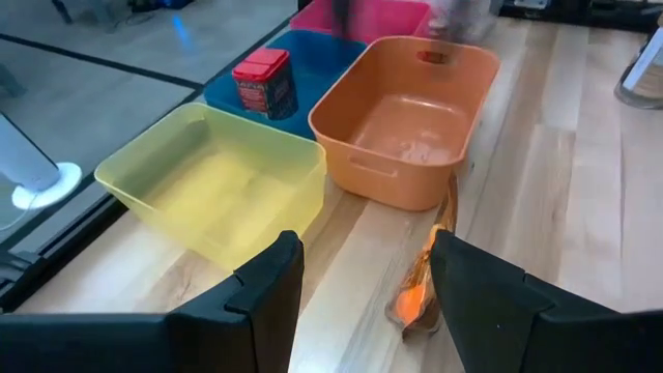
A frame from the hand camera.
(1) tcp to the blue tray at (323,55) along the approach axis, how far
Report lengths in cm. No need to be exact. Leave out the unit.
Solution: 42
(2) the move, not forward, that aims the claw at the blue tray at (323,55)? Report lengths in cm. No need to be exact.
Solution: left: 3, then up: 7
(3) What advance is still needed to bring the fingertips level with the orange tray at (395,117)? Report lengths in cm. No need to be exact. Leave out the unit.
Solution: 34
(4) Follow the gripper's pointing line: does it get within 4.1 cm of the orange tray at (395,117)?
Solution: no
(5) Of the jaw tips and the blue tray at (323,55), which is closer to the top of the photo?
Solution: the blue tray at (323,55)
